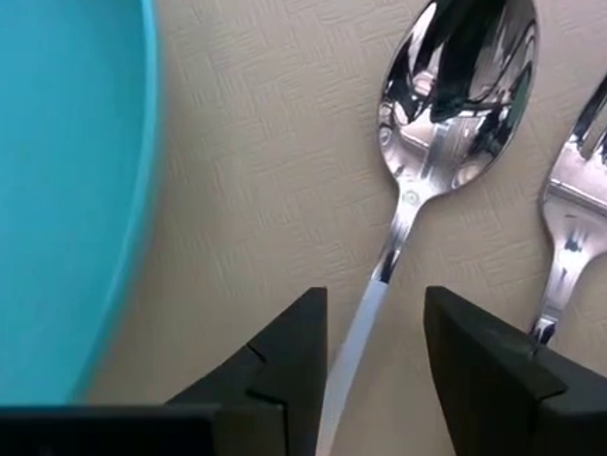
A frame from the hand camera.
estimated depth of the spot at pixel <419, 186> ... 11.2 cm
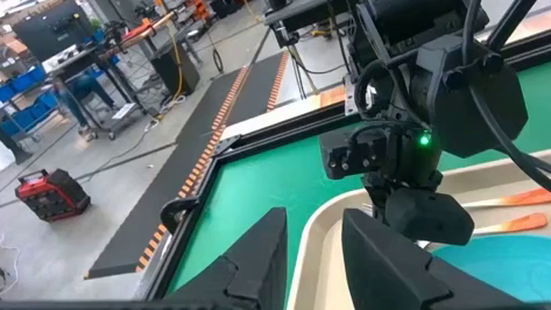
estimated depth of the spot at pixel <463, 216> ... 28.8 cm
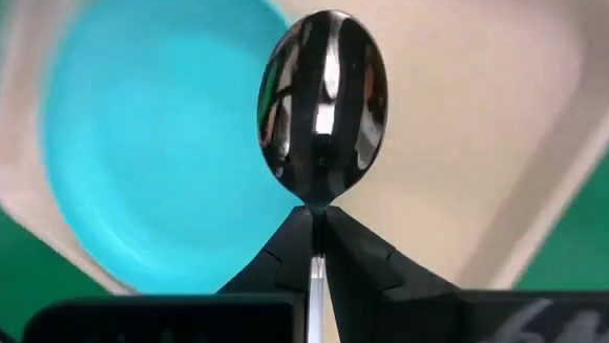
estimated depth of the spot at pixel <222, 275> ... 27.4 cm
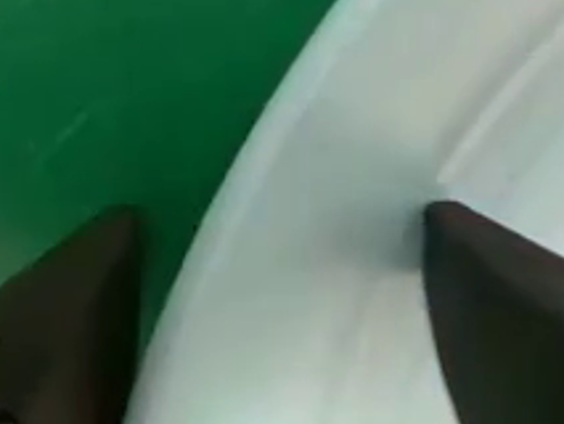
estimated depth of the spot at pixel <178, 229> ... 11.2 cm
